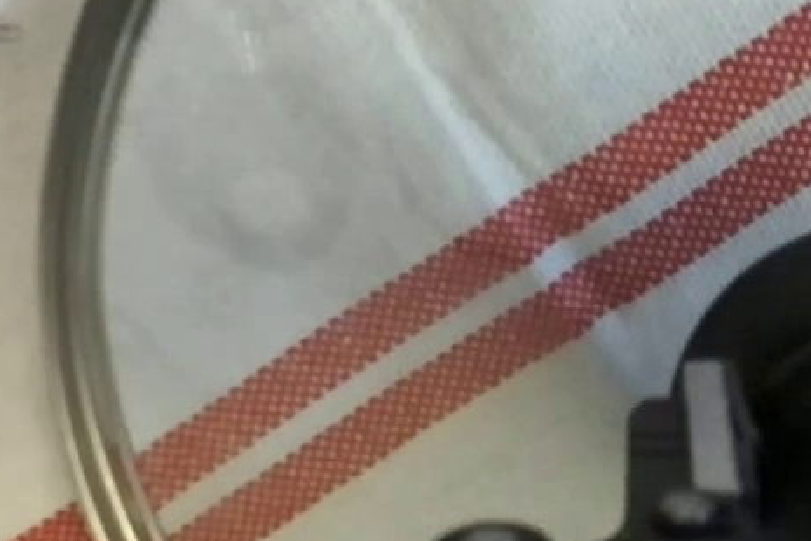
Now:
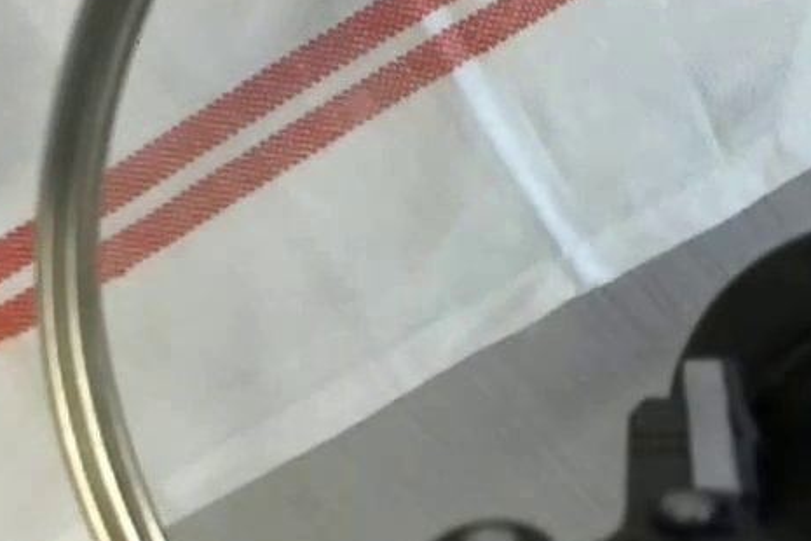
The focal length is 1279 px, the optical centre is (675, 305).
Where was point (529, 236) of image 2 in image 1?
out of view
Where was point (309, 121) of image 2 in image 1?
[362, 421]
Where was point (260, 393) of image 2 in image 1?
out of view
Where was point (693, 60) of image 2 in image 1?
out of view
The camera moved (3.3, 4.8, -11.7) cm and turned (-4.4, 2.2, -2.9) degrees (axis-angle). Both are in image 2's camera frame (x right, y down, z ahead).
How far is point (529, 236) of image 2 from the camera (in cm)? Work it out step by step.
Same point in image 1: out of view, so can't triangulate
Depth: about 34.3 cm
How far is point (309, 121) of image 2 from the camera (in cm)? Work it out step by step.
Same point in image 1: (362, 421)
Lens distortion: small
Without the rotation = (362, 421) rotated by (4.4, -2.2, 2.9) degrees = (308, 306)
Shift in y = 306 - 121 = 185 px
Pixels from centre = 306 - 305 = 1 px
Depth = (focal length * move down - pixels from centre * move ahead) / shift = (1279 * 4.8 - 1 * (-11.7)) / 185 = (6139.2 - (-11.7)) / 185 = 6150.9 / 185 = 33.2 cm
